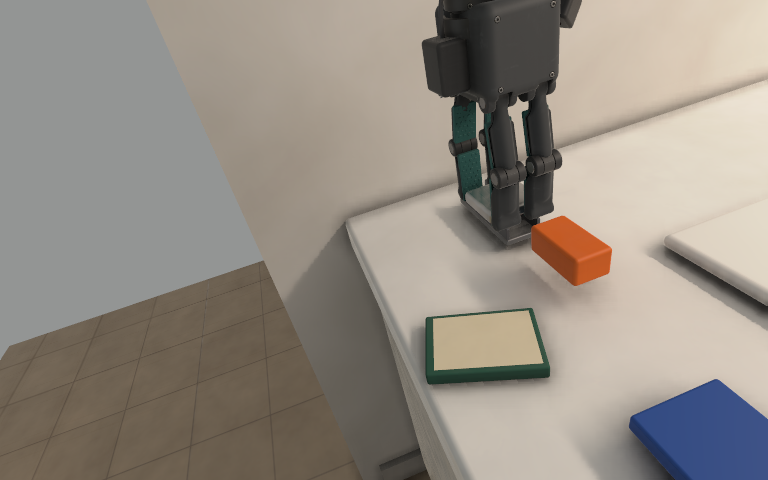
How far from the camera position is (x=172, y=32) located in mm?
595

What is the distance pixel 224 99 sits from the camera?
0.656m

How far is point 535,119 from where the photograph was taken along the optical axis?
300 millimetres

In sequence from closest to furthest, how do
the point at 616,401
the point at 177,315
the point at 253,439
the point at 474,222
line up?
the point at 616,401 → the point at 474,222 → the point at 253,439 → the point at 177,315

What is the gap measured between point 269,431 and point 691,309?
1.439 metres

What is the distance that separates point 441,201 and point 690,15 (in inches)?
24.02

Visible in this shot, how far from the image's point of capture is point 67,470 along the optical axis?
5.145 feet

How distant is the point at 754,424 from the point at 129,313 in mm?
2638

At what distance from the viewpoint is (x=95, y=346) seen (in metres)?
2.150

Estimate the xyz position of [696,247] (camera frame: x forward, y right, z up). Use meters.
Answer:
(0.521, 0.387, -0.009)

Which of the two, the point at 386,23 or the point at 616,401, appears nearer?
the point at 616,401

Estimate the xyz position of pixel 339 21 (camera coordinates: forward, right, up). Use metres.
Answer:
(0.649, -0.069, 0.337)

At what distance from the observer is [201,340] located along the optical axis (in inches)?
79.54

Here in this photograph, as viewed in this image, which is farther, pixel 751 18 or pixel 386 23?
pixel 751 18

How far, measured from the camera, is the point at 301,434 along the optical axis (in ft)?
4.897

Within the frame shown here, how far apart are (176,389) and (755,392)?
6.327ft

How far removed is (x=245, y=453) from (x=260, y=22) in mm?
1402

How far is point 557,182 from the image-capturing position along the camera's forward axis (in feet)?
2.509

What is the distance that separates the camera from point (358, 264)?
2.888 ft

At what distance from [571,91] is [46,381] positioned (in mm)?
2494

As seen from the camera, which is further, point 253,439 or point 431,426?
point 253,439

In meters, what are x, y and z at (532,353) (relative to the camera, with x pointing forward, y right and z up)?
(0.451, 0.159, -0.121)

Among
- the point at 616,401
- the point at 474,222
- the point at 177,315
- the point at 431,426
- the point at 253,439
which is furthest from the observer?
the point at 177,315
